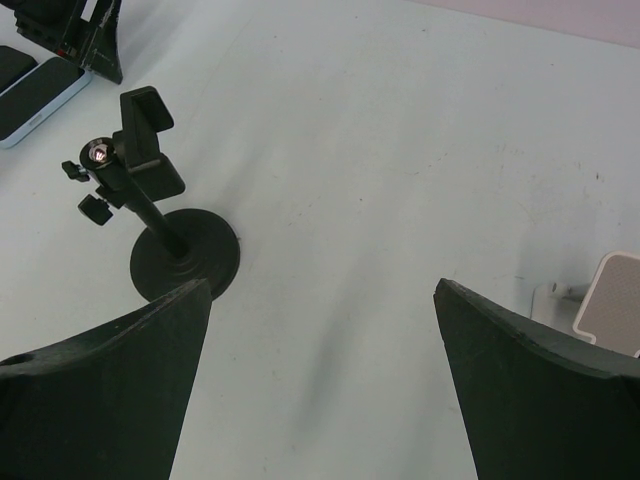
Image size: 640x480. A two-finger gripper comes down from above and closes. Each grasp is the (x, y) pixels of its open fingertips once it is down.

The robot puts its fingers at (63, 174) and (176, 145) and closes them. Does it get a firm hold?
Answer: Yes

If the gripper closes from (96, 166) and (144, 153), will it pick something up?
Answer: No

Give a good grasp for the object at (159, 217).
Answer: [[65, 189], [175, 148]]

